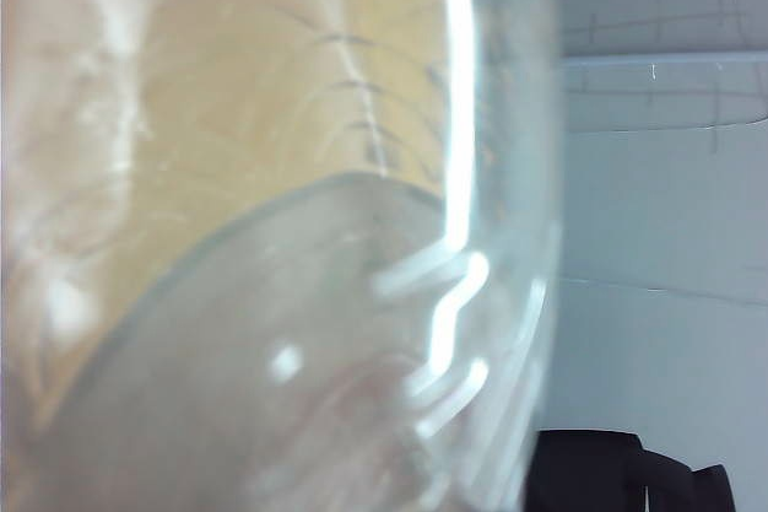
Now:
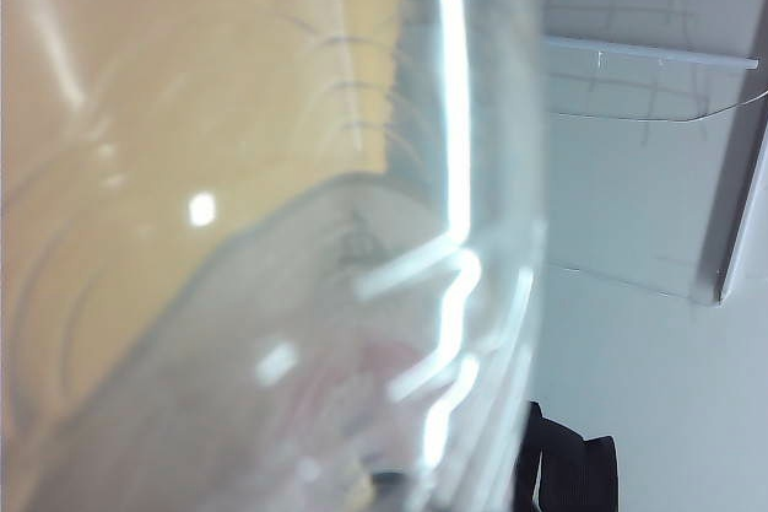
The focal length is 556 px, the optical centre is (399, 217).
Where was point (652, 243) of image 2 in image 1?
[737, 253]
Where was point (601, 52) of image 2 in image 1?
[654, 64]
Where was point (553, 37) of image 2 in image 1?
[603, 57]
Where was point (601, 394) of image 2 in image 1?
[704, 420]
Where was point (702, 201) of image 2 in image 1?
out of view
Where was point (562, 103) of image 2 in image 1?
[620, 120]
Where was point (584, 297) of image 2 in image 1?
[671, 317]
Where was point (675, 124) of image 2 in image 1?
[744, 127]
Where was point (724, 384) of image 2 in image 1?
out of view
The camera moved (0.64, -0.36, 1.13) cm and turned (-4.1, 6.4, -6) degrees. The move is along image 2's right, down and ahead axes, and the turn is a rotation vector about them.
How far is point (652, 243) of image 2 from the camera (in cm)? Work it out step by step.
Same point in image 1: (737, 253)
Lens distortion: small
Corrected for the turn = (737, 253) rotated by (4.1, -6.4, 6) degrees = (653, 242)
Shift in x = 653 - 652 = 1 px, too small to triangulate
Depth by eye: about 151.4 cm
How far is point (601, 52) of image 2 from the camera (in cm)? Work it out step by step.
Same point in image 1: (654, 64)
Lens distortion: small
Corrected for the turn = (654, 64) rotated by (4.1, -6.4, 6) degrees = (603, 52)
Shift in x = 603 - 601 = 2 px, too small to triangulate
Depth by eye: about 147.4 cm
